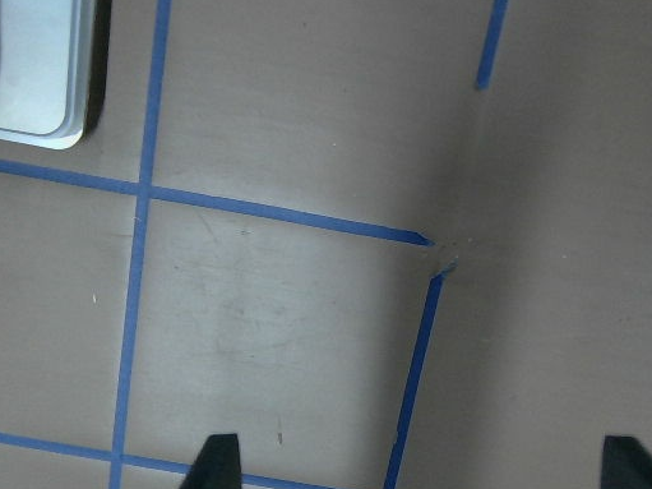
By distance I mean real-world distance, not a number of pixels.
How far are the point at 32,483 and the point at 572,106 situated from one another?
1.803 ft

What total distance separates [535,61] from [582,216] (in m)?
0.123

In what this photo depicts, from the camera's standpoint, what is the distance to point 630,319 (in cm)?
46.8

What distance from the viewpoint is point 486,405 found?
1.615 ft

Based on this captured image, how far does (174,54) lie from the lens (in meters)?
0.441

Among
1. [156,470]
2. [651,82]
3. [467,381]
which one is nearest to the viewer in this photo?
[651,82]

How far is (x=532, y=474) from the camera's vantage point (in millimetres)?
505

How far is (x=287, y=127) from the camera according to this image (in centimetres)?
44.9

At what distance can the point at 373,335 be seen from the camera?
484 mm

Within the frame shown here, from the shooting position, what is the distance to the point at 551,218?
45.2 cm

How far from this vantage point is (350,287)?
1.562 ft

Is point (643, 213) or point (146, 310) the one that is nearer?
point (643, 213)

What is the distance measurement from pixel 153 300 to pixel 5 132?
160mm

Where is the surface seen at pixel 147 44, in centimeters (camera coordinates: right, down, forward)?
(-12.8, -14.4, 44.1)

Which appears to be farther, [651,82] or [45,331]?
[45,331]

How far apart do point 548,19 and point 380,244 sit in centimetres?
20.3

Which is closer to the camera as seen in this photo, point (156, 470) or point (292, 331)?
point (292, 331)

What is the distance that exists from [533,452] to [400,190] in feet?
0.840

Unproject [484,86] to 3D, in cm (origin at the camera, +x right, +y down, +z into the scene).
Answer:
(11.6, -11.6, 43.2)

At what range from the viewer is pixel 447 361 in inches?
19.11

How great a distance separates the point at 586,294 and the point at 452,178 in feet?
0.475

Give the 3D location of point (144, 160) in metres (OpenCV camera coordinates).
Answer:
(-0.136, -0.063, 0.462)

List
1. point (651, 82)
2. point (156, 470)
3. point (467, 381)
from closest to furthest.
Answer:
point (651, 82) → point (467, 381) → point (156, 470)
